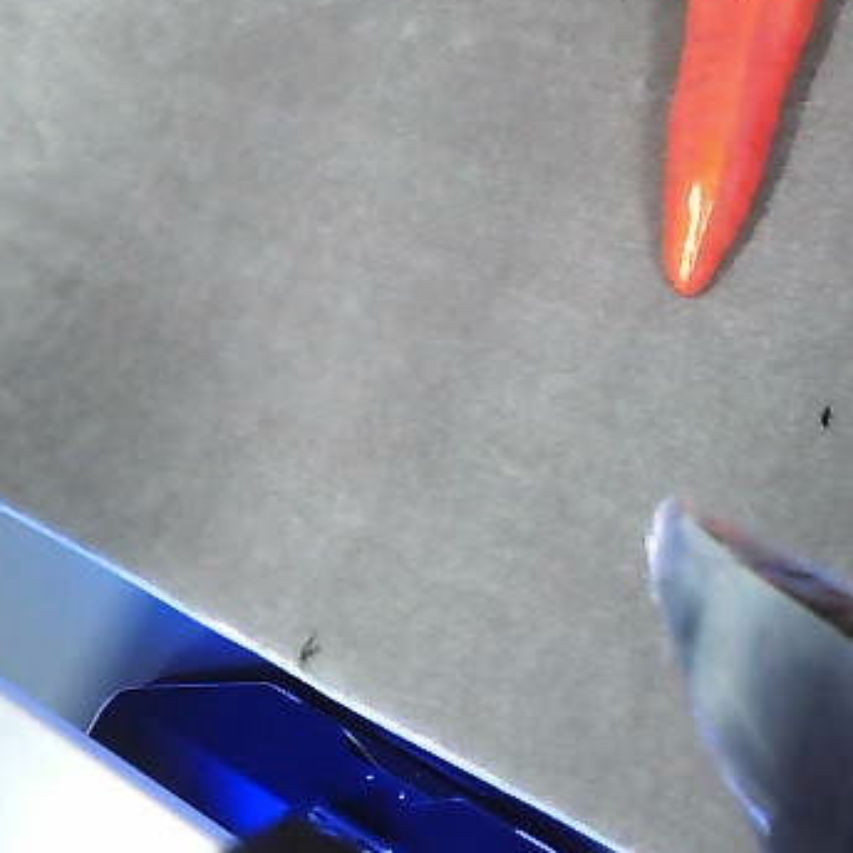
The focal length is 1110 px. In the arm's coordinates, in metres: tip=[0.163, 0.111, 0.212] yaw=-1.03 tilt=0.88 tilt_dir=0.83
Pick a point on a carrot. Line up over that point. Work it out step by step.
Carrot: at (745, 45)
Going straight down, the gripper lands at: (507, 726)
Error right in the picture ≈ 0.088 m
Error up in the picture ≈ 0.184 m
Picture right, in the arm's axes = (cos(yaw), sin(yaw)) = (cos(-1.03), sin(-1.03)) = (0.515, -0.857)
Picture up, in the arm's axes = (-sin(yaw), cos(yaw)) = (0.857, 0.515)
Move = error right · picture right + error up · picture up = 0.088 · (0.515, -0.857) + 0.184 · (0.857, 0.515) = (0.203, 0.019) m
Goal = tip + move = (0.163, 0.111) + (0.203, 0.019) = (0.366, 0.130) m
Distance to move = √(0.203² + 0.019²) = 0.204 m
Lined up before the move (within 0.02 m)? 0.204 ≥ 0.02, so no
